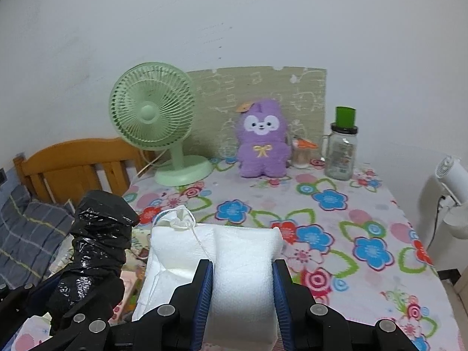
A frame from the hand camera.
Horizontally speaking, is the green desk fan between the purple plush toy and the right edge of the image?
no

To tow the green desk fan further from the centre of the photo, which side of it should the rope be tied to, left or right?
left

